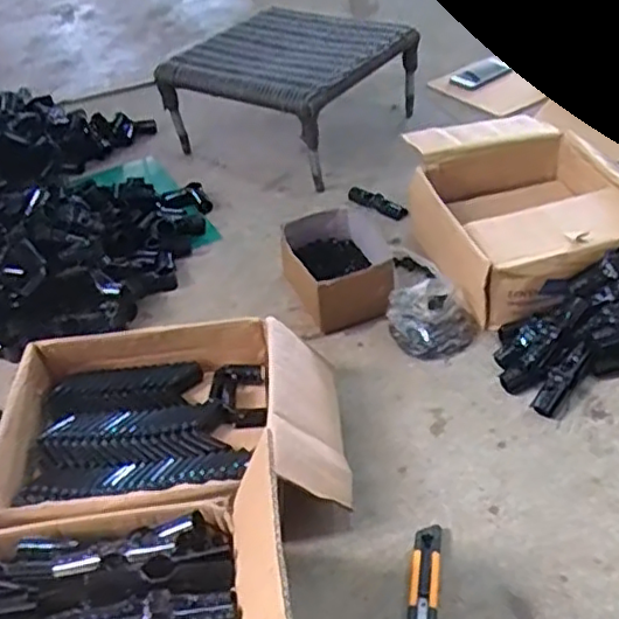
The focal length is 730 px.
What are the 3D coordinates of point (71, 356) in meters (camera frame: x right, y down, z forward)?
(-0.330, 0.066, 1.022)

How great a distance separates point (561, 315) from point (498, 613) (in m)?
0.438

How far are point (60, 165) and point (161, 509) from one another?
41.07 inches

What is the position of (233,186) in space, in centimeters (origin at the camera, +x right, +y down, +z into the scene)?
(-16.0, -25.7, 153.5)

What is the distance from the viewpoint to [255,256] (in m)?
1.337

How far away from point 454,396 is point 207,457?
356mm

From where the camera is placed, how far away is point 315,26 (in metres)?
1.658

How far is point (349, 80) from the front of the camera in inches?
56.25

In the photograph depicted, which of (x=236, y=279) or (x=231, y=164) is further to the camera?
(x=231, y=164)

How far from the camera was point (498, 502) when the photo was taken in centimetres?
88.2

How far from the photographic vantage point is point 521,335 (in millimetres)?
1036

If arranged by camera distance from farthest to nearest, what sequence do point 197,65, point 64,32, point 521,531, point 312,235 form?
point 64,32 → point 197,65 → point 312,235 → point 521,531

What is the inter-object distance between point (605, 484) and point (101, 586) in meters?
0.600

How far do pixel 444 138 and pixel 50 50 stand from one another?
1.464 meters

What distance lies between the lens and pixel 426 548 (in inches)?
32.71

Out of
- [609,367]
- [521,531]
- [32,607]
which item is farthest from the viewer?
[609,367]

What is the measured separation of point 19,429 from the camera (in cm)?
94.6

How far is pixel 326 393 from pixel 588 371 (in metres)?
0.367

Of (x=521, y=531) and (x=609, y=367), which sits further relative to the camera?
(x=609, y=367)

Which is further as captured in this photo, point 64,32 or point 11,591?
point 64,32

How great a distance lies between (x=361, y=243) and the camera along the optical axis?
51.24 inches

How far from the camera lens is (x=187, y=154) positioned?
5.489ft

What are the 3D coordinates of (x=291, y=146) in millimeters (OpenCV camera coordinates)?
(-39, -357, 1609)
